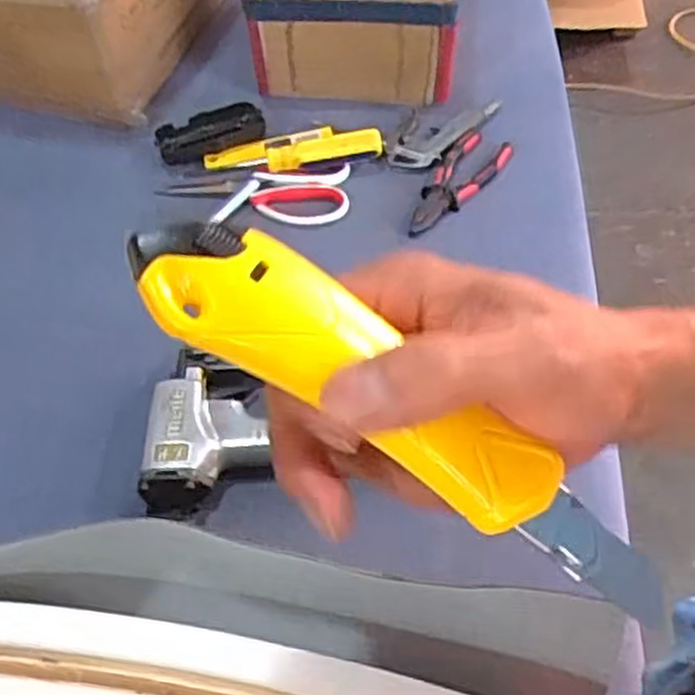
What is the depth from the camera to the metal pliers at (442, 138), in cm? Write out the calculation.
Edge pixels: (406, 170), (498, 101)
True size across the view ≈ 11.9 cm
Apparent size = √((498 - 406)² + (170 - 101)²) = 115 px
Focal length ≈ 780 px
Depth = focal length · true size / apparent size = 780 · 11.9 / 115 = 80.7 cm
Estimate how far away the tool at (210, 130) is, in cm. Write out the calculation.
Edge pixels: (158, 152), (264, 118)
True size across the view ≈ 11.5 cm
Apparent size = √((264 - 158)² + (152 - 118)²) = 111 px
Depth = focal length · true size / apparent size = 780 · 11.5 / 111 = 80.8 cm
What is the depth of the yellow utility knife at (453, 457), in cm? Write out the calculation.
Edge pixels: (128, 245), (659, 584)
True size across the view ≈ 17.9 cm
Apparent size = √((659 - 128)² + (584 - 245)²) = 630 px
Depth = focal length · true size / apparent size = 780 · 17.9 / 630 = 22.2 cm
